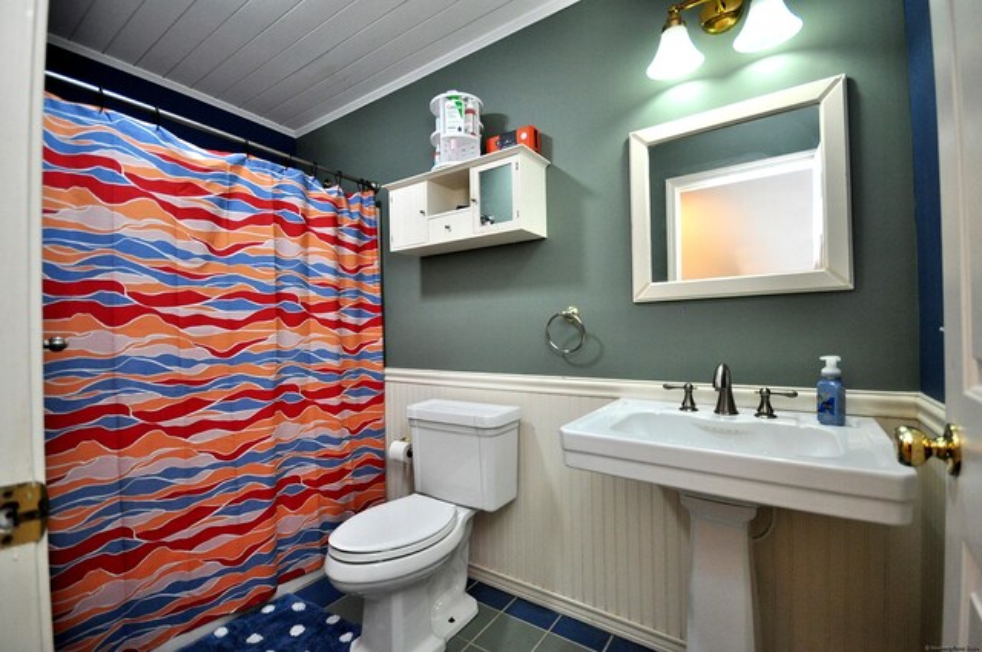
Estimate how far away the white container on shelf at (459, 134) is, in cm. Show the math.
Edges: (454, 89), (454, 163)
Actual span ≈ 30.4 cm
Apparent span = 163 - 89 = 74 px
Focal length ≈ 400 px
Depth = focal length * actual span / apparent span = 400 * 30.4 / 74 = 164.3 cm
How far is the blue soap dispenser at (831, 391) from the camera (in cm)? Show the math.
Edges: (831, 355), (831, 425)
Actual span ≈ 18.5 cm
Apparent span = 425 - 355 = 70 px
Depth = focal length * actual span / apparent span = 400 * 18.5 / 70 = 105.7 cm
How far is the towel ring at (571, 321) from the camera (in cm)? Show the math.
Edges: (566, 308), (565, 357)
Actual span ≈ 19.4 cm
Apparent span = sqrt((566 - 565)^2 + (357 - 308)^2) = 49 px
Depth = focal length * actual span / apparent span = 400 * 19.4 / 49 = 158.4 cm
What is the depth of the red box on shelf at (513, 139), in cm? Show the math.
Edges: (485, 140), (541, 140)
Actual span ≈ 22.2 cm
Apparent span = 541 - 485 = 56 px
Depth = focal length * actual span / apparent span = 400 * 22.2 / 56 = 158.6 cm
